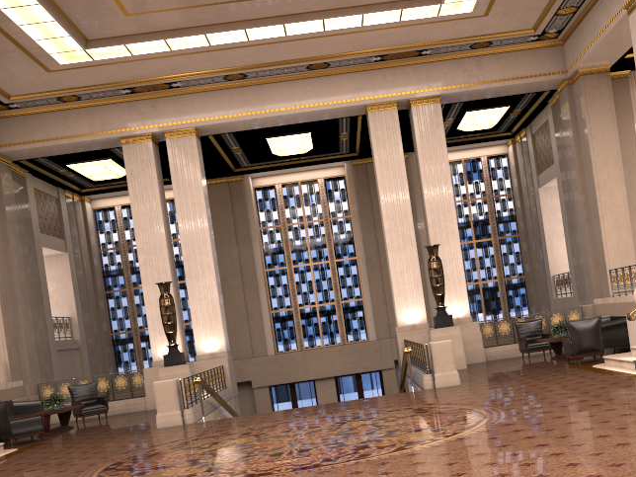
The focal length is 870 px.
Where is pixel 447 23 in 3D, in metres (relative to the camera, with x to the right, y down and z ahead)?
(2.75, -4.52, 18.74)

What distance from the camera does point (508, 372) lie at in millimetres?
15964

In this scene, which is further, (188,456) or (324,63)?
(324,63)

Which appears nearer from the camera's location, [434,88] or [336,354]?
[434,88]

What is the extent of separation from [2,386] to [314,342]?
35.5ft

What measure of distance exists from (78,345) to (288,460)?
17.4 meters

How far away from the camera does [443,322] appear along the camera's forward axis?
61.8ft

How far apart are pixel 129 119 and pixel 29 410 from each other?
699 centimetres

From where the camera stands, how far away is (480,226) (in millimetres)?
27841

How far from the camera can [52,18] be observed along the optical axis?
628 inches

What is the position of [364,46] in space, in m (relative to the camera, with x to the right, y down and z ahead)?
(1.05, -4.19, 19.64)

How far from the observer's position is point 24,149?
68.5 feet

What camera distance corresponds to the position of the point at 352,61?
20.3m

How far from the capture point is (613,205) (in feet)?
64.7

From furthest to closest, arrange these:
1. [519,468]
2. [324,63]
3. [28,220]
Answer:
[28,220] > [324,63] > [519,468]

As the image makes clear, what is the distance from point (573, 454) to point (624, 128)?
600 inches

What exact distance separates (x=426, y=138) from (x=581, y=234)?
4423 mm

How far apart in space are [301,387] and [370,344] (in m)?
2.60

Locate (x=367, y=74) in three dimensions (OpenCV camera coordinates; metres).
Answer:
(1.18, -3.80, 20.73)

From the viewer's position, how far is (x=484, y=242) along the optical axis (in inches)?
1094

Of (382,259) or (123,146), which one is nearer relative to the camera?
(123,146)

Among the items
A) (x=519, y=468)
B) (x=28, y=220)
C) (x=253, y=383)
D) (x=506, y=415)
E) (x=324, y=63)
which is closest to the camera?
(x=519, y=468)

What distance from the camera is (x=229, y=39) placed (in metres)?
18.1
